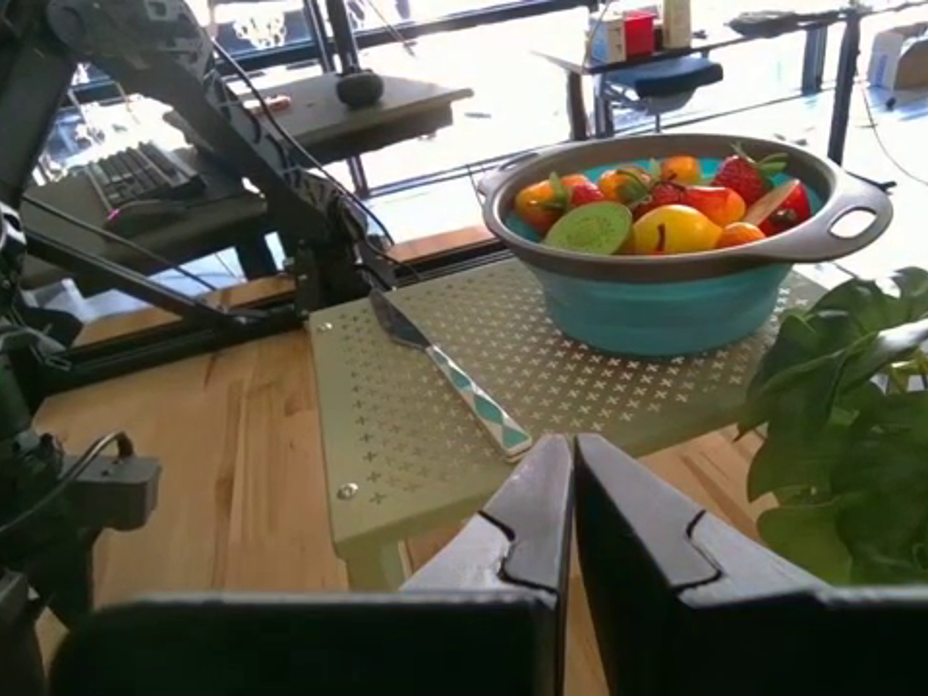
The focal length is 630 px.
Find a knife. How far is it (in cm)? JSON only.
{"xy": [509, 434], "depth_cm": 30.3}
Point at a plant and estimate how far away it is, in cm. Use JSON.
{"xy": [925, 499], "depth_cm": 21.5}
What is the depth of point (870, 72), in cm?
388.3
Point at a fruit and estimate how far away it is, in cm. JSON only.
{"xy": [671, 231], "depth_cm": 33.4}
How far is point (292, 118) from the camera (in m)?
1.116
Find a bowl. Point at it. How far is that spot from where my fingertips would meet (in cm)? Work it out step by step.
Where the fingertips would meet: at (580, 455), depth ~ 10.9 cm
Bowl: at (642, 306), depth ~ 31.1 cm
Ahead = object depth - fingertip depth = 31.1 - 10.9 = 20.2 cm
Right of the fingertips ~ 5.1 cm
Down from the fingertips ~ -3.9 cm
Straight-line distance = sqrt(ahead**2 + right**2 + down**2) = sqrt(20.2**2 + 5.1**2 + (-3.9)**2) = 21.2 cm
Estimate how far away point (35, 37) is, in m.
0.387
